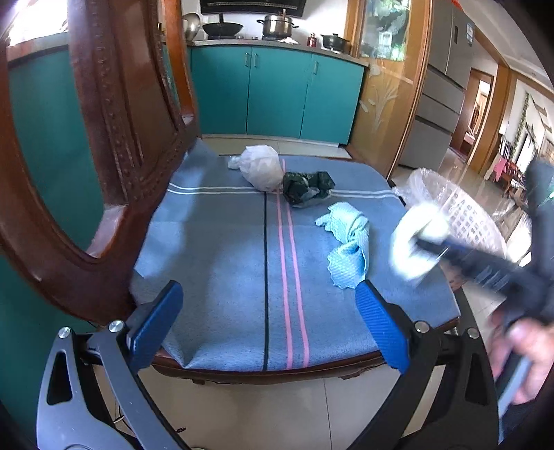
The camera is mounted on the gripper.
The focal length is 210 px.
Relative to the camera, is the spot at pixel (243, 123) farther off than the spot at pixel (413, 70)? (Y/N)
Y
The spot at pixel (256, 109) is less than 0.61 m from camera, true? (Y/N)
N
I'm checking: the spot at pixel (352, 118) further than 0.67 m from the camera? (Y/N)
Y
